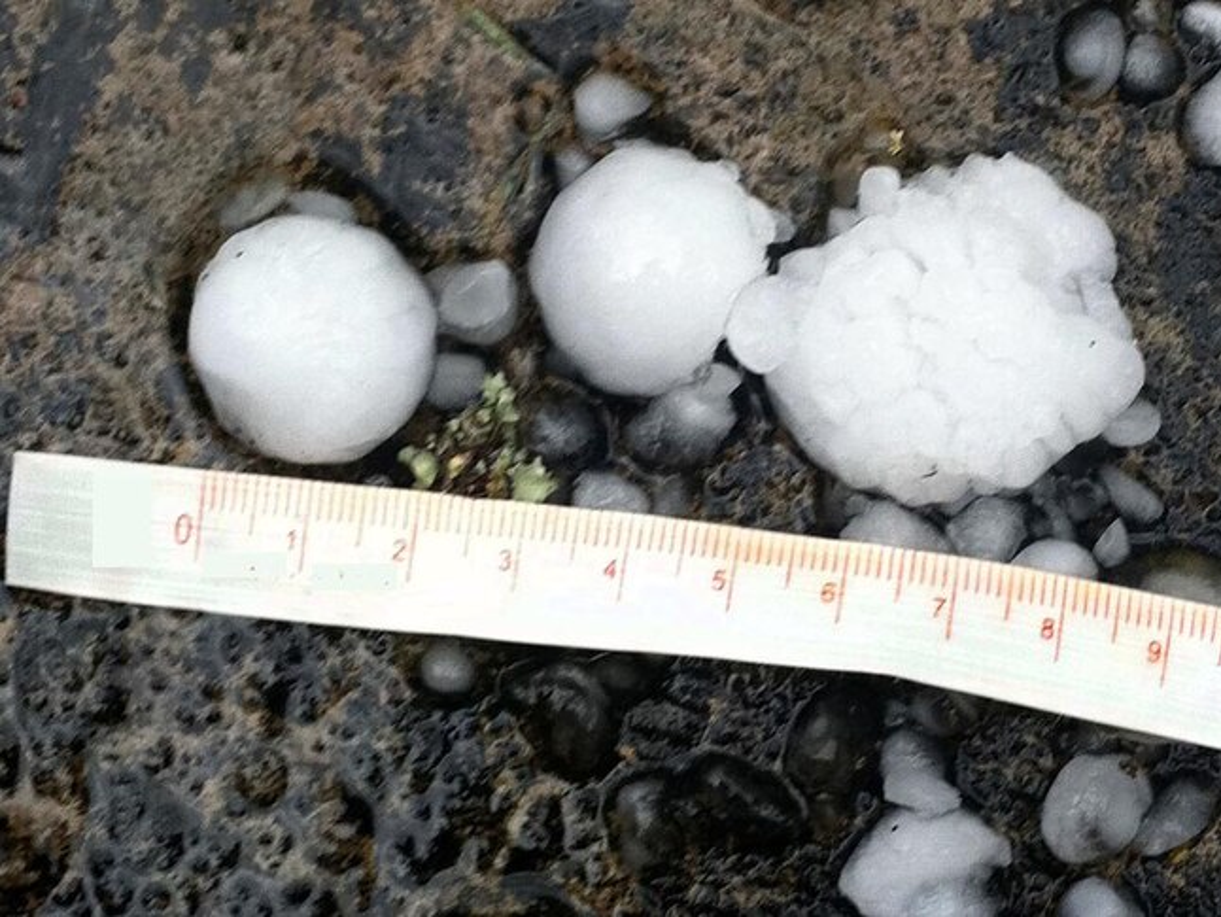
(1) 2 inches wide hole, the large round hailstone at (947, 333) pass or not
Solution: yes
(2) Tell me the width of the white ice ball at (647, 265) in the real world. Measure in inches. Number only.
Solution: 1
(3) 0.75 inches of clearance, enough for the wet dark rock at (562, 715)?
Solution: yes
